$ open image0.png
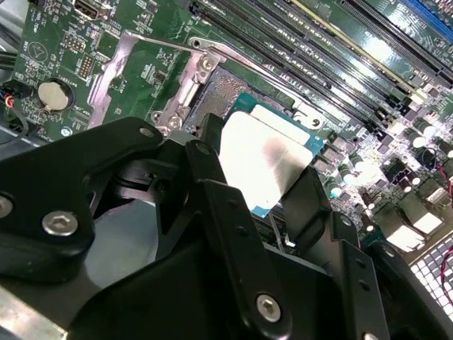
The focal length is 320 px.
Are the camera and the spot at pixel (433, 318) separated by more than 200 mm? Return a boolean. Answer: false
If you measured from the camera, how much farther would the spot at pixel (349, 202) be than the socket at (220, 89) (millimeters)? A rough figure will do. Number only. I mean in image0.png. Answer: 42
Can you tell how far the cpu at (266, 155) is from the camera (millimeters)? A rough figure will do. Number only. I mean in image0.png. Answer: 144
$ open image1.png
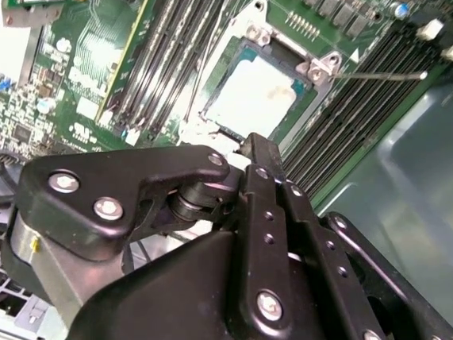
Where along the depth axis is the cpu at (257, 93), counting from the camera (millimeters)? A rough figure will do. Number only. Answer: 200
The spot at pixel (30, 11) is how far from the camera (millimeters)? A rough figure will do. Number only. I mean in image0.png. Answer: 194
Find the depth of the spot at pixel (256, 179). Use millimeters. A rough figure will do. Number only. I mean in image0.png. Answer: 150
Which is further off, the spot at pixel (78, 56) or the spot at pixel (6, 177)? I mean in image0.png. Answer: spot at pixel (78, 56)
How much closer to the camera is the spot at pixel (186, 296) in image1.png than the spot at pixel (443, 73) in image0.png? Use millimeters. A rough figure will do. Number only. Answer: 122
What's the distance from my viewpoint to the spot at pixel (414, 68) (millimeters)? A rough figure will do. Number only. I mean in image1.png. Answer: 191
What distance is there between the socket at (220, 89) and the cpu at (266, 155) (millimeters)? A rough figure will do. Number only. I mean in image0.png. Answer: 79
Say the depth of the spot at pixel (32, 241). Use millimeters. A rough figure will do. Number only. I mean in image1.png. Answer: 71
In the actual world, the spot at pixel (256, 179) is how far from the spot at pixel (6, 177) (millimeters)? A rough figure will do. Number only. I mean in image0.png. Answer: 104
